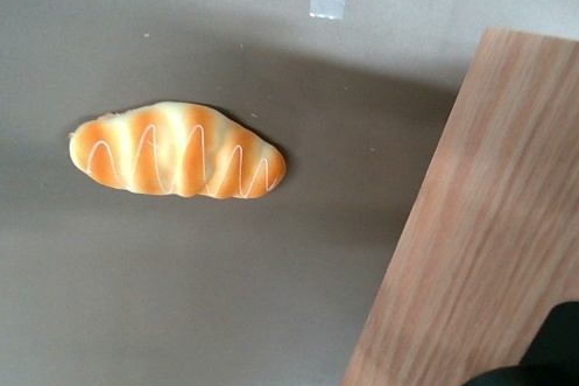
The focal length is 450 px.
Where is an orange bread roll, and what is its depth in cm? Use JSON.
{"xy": [164, 148], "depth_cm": 27.5}
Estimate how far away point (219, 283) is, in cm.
37.6
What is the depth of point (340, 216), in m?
0.380
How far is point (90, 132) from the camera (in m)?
0.272
